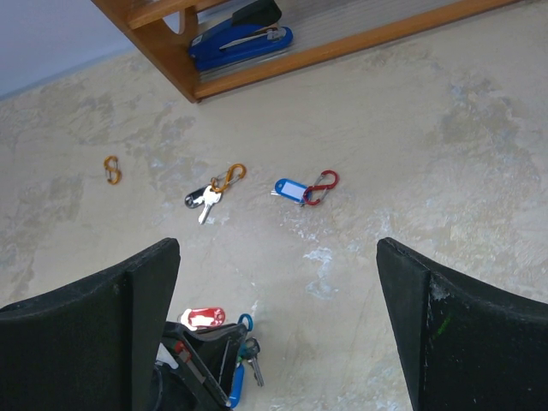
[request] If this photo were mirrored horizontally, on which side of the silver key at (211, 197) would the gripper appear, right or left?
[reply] Left.
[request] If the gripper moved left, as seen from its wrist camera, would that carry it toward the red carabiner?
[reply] No.
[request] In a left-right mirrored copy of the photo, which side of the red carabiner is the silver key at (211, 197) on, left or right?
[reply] Right.
